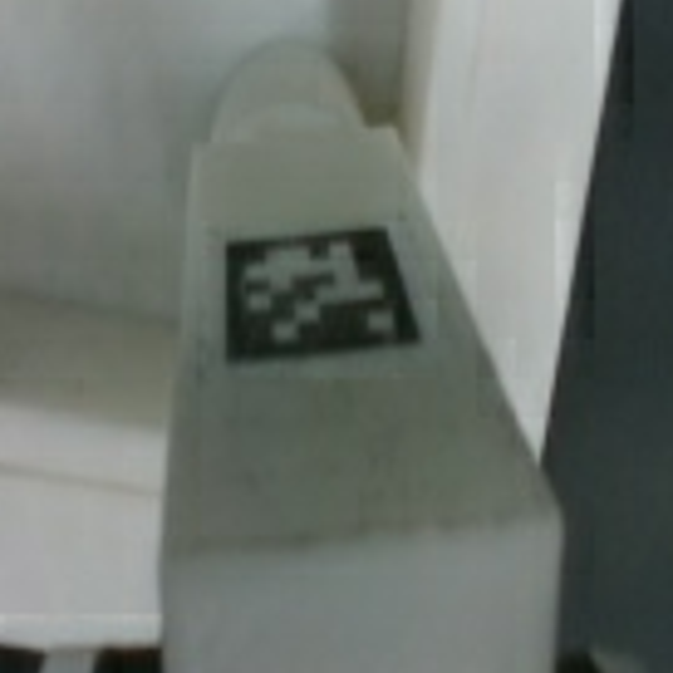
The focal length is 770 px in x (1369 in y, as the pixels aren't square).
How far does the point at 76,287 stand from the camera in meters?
0.15

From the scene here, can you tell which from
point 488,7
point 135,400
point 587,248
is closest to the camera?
point 488,7

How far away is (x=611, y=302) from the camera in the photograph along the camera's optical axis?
16.6 cm

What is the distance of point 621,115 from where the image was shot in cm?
15.6

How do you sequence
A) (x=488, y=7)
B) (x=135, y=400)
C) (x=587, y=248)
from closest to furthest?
(x=488, y=7)
(x=135, y=400)
(x=587, y=248)

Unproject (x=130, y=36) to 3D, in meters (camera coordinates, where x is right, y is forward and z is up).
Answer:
(-0.039, 0.143, 0.032)

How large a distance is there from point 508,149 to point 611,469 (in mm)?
68

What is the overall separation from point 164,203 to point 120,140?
1.1 cm

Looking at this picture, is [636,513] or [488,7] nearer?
[488,7]

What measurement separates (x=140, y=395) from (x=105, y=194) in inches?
0.98

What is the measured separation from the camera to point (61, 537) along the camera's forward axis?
139 mm

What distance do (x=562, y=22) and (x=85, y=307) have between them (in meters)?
0.10

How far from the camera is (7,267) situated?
0.502ft

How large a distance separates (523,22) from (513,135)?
0.01 m

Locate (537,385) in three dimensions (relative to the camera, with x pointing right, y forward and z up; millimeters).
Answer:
(35, 137, -5)

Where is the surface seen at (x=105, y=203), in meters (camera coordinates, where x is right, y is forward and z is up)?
(-0.046, 0.151, 0.015)

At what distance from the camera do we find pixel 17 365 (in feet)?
0.47

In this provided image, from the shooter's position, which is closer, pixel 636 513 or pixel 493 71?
pixel 493 71

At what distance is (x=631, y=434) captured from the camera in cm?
17.4

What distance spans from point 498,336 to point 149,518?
0.06 meters

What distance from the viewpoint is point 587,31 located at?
12.3cm

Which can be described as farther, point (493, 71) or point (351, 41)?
point (351, 41)

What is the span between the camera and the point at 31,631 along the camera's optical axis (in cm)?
14.1
